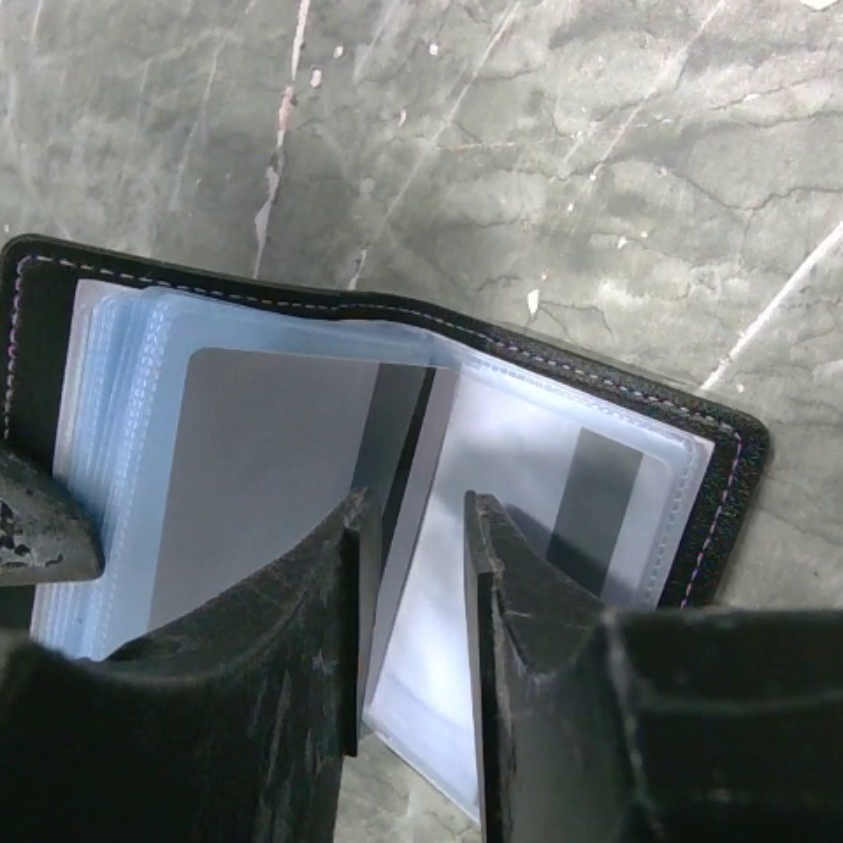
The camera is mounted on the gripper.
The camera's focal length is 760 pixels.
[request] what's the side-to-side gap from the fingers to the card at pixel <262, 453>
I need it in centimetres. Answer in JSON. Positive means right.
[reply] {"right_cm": -3.1}
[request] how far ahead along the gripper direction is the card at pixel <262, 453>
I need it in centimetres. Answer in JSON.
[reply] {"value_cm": 0.8}
